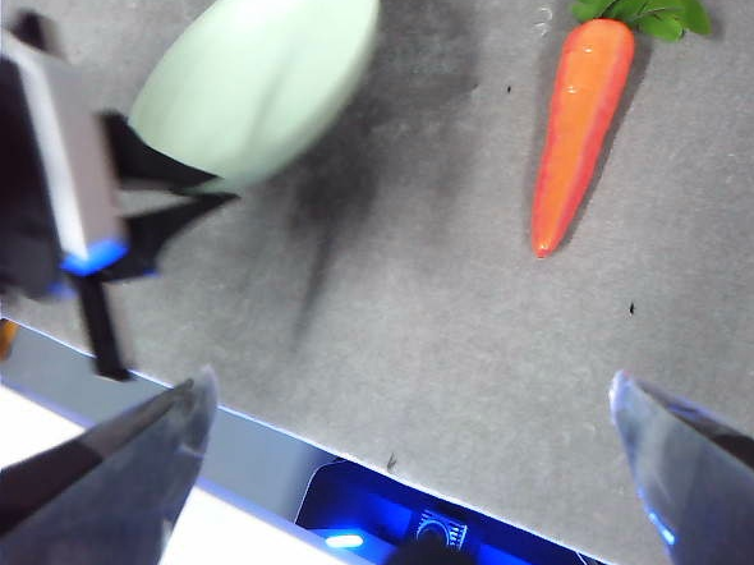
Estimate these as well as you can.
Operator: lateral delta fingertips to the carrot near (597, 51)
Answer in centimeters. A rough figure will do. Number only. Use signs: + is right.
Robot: +10
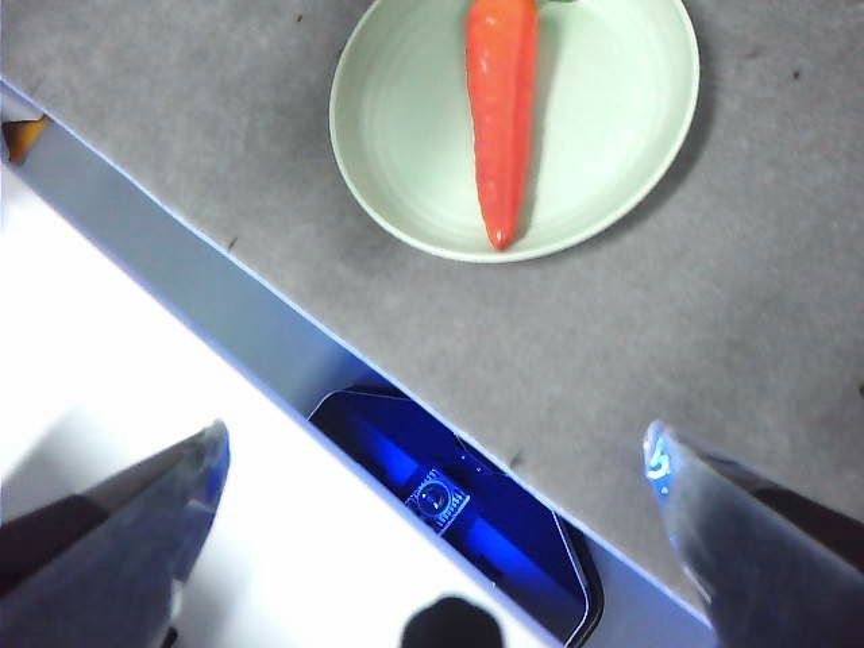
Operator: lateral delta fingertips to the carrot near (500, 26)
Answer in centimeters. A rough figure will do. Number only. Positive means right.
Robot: +3
